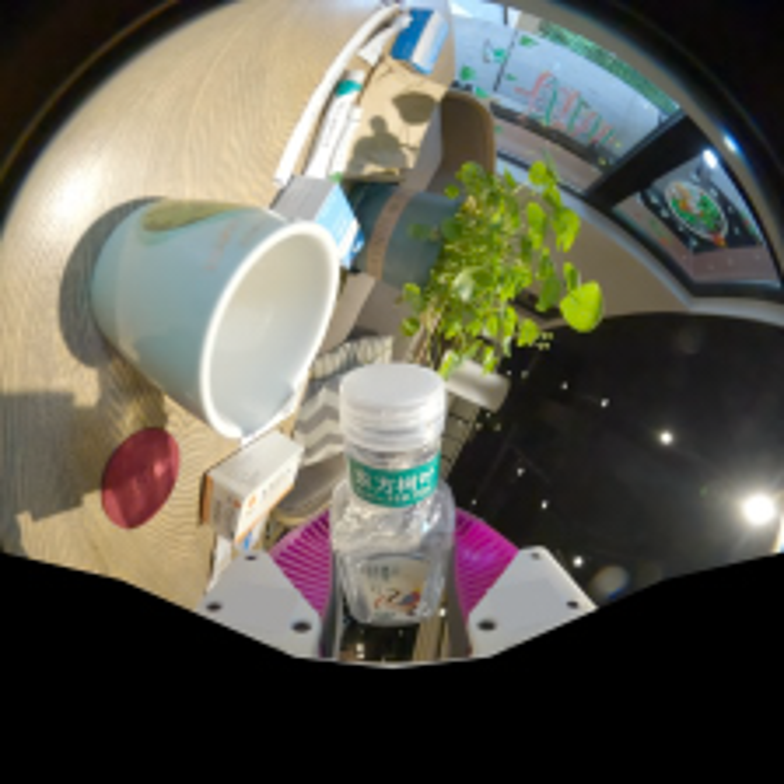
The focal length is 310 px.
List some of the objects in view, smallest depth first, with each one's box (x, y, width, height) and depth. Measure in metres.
blue and white box: [273, 175, 91, 95], 0.180 m
small white box: [203, 430, 101, 112], 0.265 m

